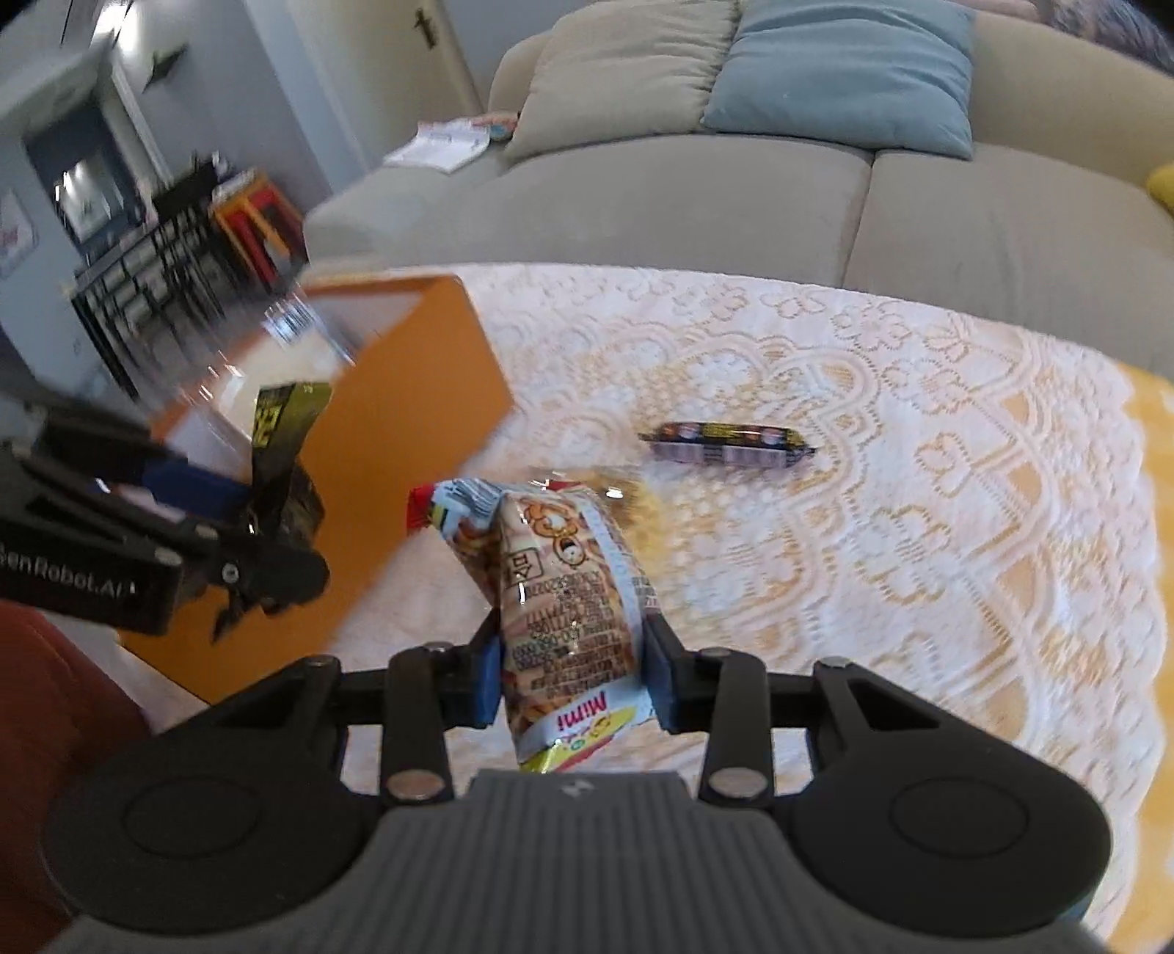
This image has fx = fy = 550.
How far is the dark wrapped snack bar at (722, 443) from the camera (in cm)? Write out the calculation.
Physical size ≈ 10.4 cm
Edges: (640, 438), (815, 450)
Size in the image = √((815 − 640)² + (450 − 438)²) = 175 px
Depth = focal length × physical size ÷ size in the image = 550 × 10.4 ÷ 175 = 32.7 cm
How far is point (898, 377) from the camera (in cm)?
32.4
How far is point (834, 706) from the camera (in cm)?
7.3
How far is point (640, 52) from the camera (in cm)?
77.4
